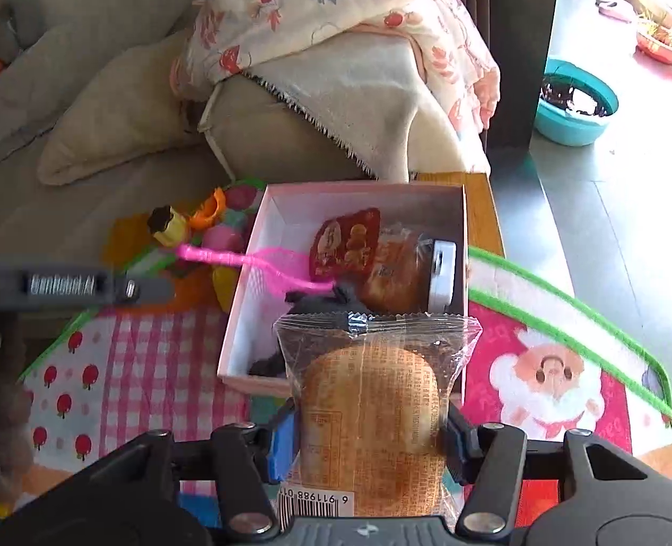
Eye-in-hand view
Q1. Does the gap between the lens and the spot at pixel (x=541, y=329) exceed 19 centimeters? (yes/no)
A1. yes

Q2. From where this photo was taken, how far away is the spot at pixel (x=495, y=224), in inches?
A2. 16.4 inches

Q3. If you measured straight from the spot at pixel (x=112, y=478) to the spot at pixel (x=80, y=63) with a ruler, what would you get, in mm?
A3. 1269 millimeters

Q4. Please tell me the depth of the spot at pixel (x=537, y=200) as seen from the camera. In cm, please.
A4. 104.4 centimeters

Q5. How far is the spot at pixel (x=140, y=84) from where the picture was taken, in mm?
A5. 653 millimeters

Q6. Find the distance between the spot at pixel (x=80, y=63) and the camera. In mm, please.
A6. 870 millimeters

